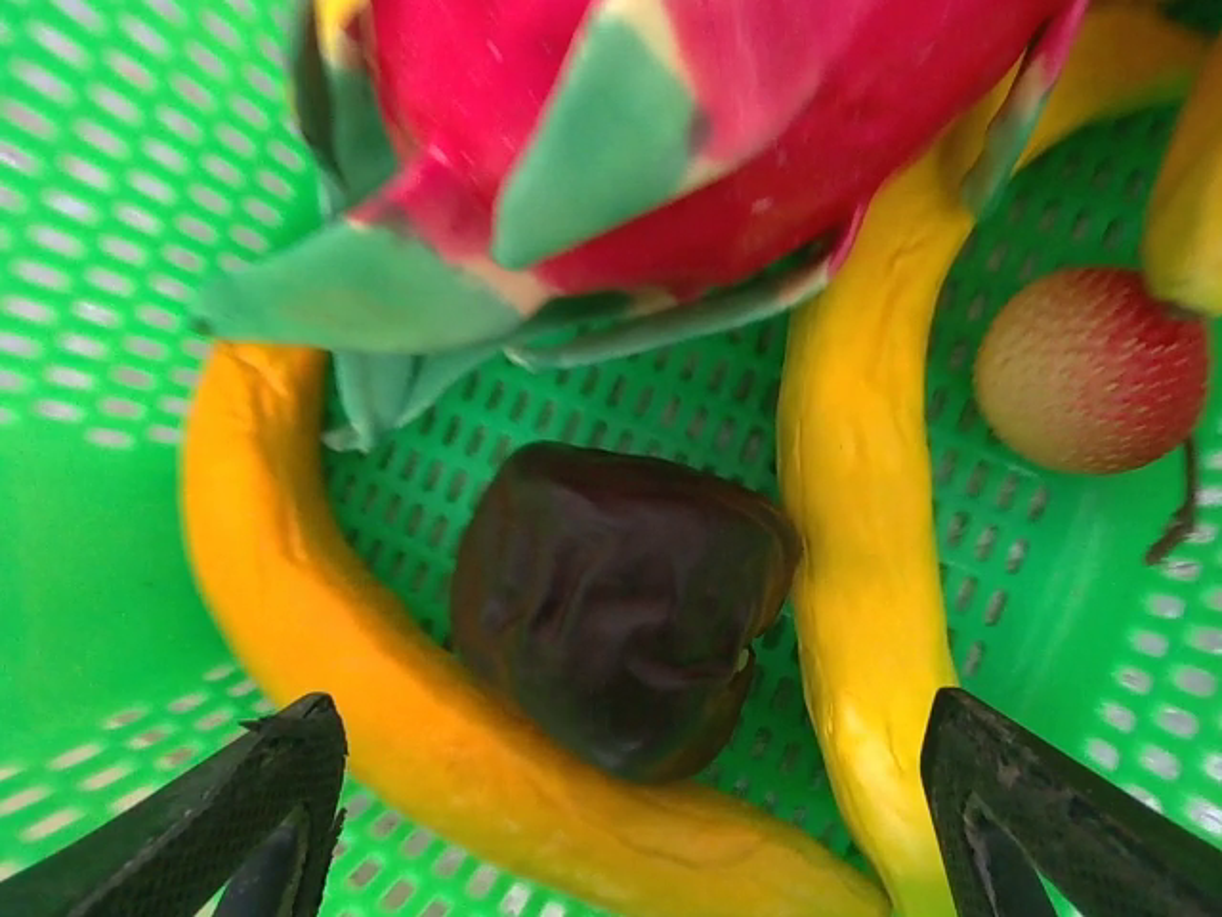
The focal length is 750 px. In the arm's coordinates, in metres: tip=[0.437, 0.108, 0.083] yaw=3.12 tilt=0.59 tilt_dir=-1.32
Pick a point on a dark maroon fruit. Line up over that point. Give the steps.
Dark maroon fruit: pixel (623, 631)
Spot straight below the gripper: (653, 707)
Gap right in the picture ~ -0.003 m
Gap up in the picture ~ 0.012 m
Picture right, in the arm's axes = (cos(yaw), sin(yaw)) = (cos(3.12), sin(3.12)) = (-1.000, 0.022)
Picture up, in the arm's axes = (-sin(yaw), cos(yaw)) = (-0.022, -1.000)
Move = gap right * picture right + gap up * picture up = -0.003 * (-1.000, 0.022) + 0.012 * (-0.022, -1.000) = (0.003, -0.012) m
Target = tip + move = (0.437, 0.108) + (0.003, -0.012) = (0.440, 0.096) m
Length of the move = sqrt(0.003**2 + (-0.012)**2) = 0.012 m
Lined up to begin with (within 0.02 m)? 0.012 < 0.02, so yes
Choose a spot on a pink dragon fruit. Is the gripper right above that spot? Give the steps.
Pink dragon fruit: pixel (667, 134)
Spot straight below the gripper: (653, 707)
Gap right in the picture ~ 0.009 m
Gap up in the picture ~ 0.069 m
Picture right, in the arm's axes = (cos(yaw), sin(yaw)) = (cos(3.12), sin(3.12)) = (-1.000, 0.022)
Picture up, in the arm's axes = (-sin(yaw), cos(yaw)) = (-0.022, -1.000)
Move = gap right * picture right + gap up * picture up = 0.009 * (-1.000, 0.022) + 0.069 * (-0.022, -1.000) = (-0.011, -0.069) m
Target = tip + move = (0.437, 0.108) + (-0.011, -0.069) = (0.426, 0.039) m
Length of the move = sqrt((-0.011)**2 + (-0.069)**2) = 0.070 m
Lined up (within 0.02 m)? 0.070 >= 0.02, so no
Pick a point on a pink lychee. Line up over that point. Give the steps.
Pink lychee: pixel (1089, 369)
Spot straight below the gripper: (653, 707)
Gap right in the picture ~ 0.072 m
Gap up in the picture ~ 0.053 m
Picture right, in the arm's axes = (cos(yaw), sin(yaw)) = (cos(3.12), sin(3.12)) = (-1.000, 0.022)
Picture up, in the arm's axes = (-sin(yaw), cos(yaw)) = (-0.022, -1.000)
Move = gap right * picture right + gap up * picture up = 0.072 * (-1.000, 0.022) + 0.053 * (-0.022, -1.000) = (-0.073, -0.051) m
Target = tip + move = (0.437, 0.108) + (-0.073, -0.051) = (0.364, 0.057) m
Length of the move = sqrt((-0.073)**2 + (-0.051)**2) = 0.089 m
Lined up to begin with (within 0.02 m)? 0.089 >= 0.02, so no
